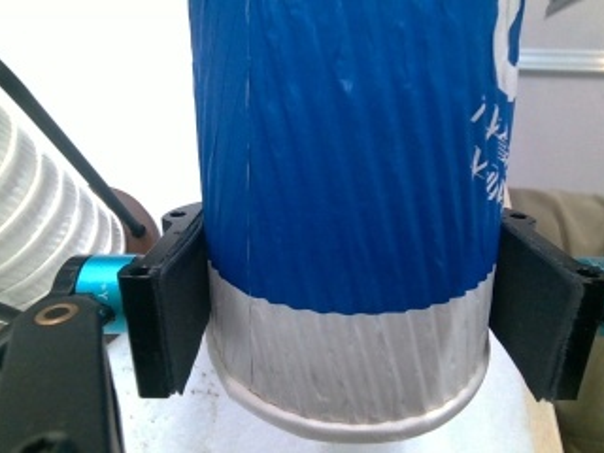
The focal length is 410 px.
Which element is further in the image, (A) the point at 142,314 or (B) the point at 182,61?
(B) the point at 182,61

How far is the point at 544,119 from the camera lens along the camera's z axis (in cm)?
100.9

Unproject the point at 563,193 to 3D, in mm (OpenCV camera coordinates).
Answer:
(207, -26, 320)

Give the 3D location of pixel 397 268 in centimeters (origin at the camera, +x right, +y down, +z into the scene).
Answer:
(1.6, 0.7, 7.1)

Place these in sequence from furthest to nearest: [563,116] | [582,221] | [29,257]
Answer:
1. [563,116]
2. [582,221]
3. [29,257]

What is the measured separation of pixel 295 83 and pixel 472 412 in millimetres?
174

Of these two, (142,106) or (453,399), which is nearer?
(453,399)

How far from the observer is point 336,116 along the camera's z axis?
6.1 centimetres

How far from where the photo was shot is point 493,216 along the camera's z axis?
3.01 inches

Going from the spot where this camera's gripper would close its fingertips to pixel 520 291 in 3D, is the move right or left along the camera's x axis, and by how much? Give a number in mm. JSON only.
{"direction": "right", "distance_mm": 33}

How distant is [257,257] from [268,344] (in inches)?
0.71

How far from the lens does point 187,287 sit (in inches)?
3.30

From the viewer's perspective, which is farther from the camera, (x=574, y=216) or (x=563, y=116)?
(x=563, y=116)

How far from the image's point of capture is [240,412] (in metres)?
0.19

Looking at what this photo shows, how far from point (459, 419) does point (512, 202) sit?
197mm

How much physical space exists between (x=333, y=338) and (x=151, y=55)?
330 mm

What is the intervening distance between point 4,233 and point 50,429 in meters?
0.14

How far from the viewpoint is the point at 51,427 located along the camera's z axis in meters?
0.04

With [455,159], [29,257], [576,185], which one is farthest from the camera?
[576,185]

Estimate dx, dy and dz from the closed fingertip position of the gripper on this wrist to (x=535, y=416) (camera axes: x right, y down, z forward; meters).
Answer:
(0.089, 0.076, 0.062)

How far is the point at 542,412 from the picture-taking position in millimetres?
175

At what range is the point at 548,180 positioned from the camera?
93.4cm

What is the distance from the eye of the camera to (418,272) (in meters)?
0.07

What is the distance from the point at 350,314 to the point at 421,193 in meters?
0.03

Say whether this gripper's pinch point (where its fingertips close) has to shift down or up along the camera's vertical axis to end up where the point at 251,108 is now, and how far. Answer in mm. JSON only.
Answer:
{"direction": "up", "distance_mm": 24}

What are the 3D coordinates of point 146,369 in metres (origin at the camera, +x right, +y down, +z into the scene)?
(-0.030, 0.027, 0.078)

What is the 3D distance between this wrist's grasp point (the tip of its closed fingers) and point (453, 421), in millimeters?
117
